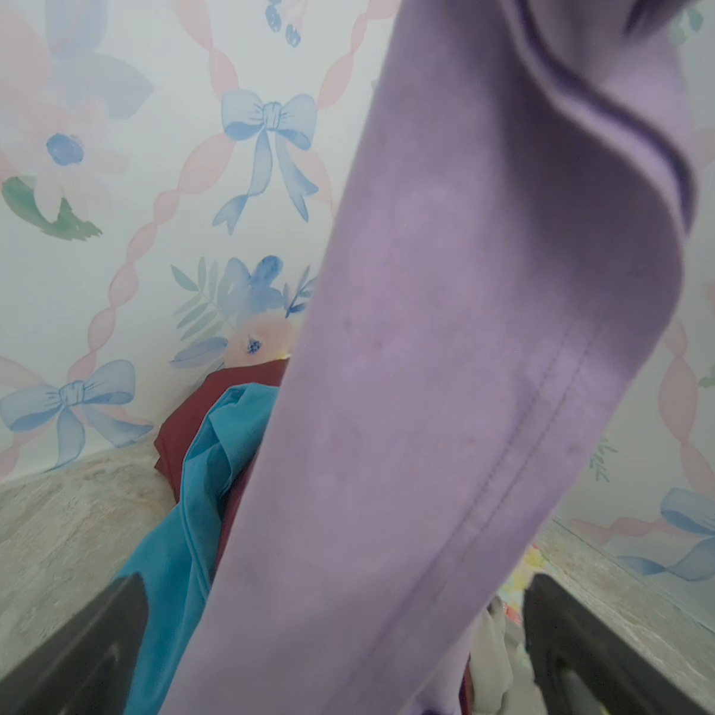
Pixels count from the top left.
Straight-line distance, gripper fingertips to the smooth turquoise-blue cloth at (204, 495)? Use a full sentence.
Right now, the smooth turquoise-blue cloth at (204, 495) is 27.9 centimeters from the gripper tips.
